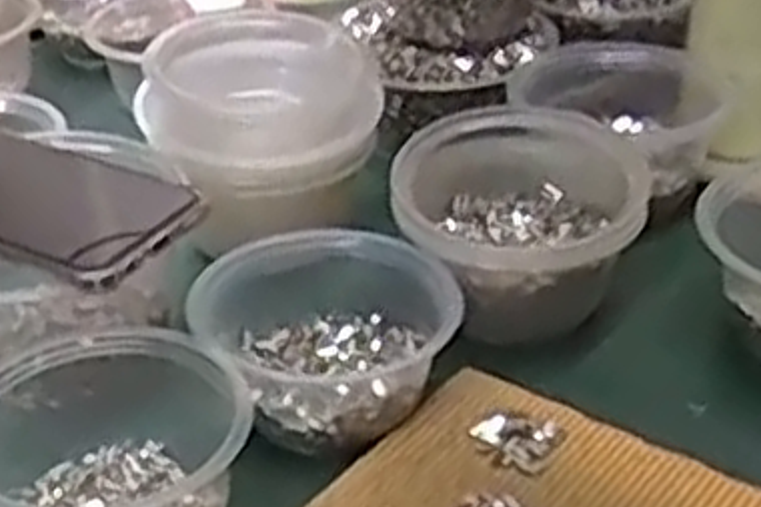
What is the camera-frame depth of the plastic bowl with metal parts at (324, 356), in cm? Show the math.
Edge pixels: (183, 314), (464, 314)
Physical span parallel to the image plane ≈ 12.5 cm
Span in pixels = 464 − 183 = 281 px
Focal length ≈ 1360 px
Depth = focal length × physical span / span in pixels = 1360 × 12.5 / 281 = 60.5 cm
